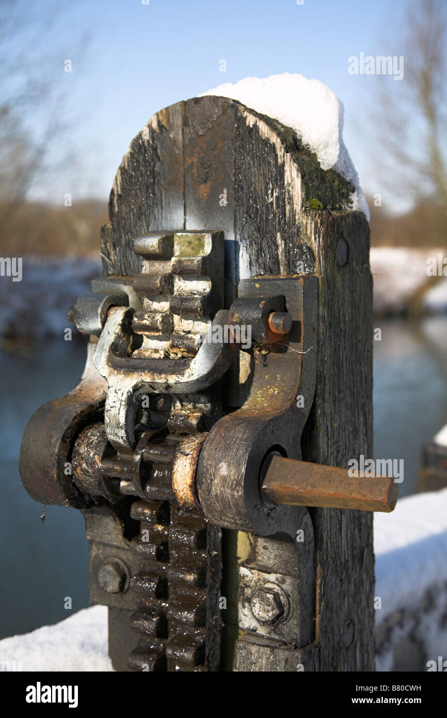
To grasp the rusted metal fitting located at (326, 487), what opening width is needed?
0.031 m.
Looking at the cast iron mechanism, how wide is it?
0.326 m.
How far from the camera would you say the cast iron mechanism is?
0.815 m.
